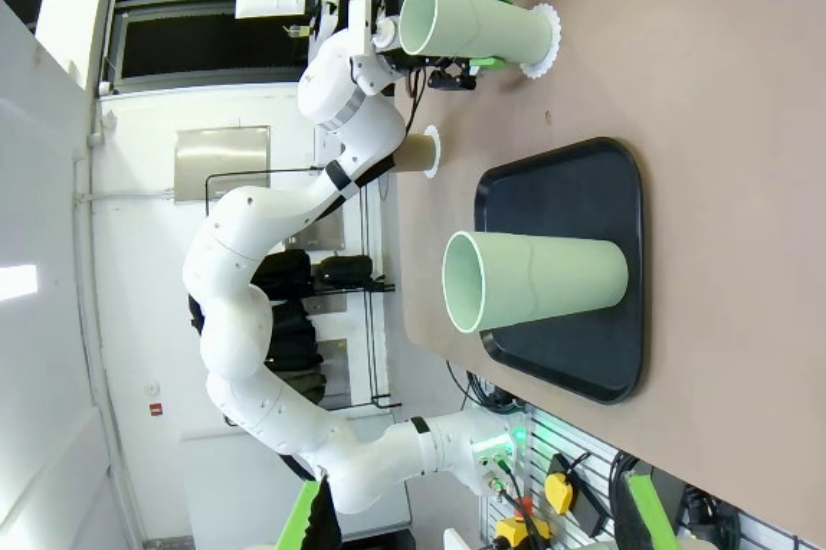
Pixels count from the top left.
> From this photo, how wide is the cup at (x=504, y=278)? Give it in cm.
approximately 7.2 centimeters
